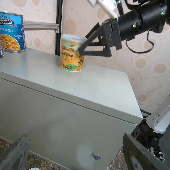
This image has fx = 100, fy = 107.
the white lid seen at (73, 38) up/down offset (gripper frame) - up by 8 centimetres
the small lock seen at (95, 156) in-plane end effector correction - right by 6 centimetres / down by 20 centimetres
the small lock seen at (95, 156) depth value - 27 centimetres
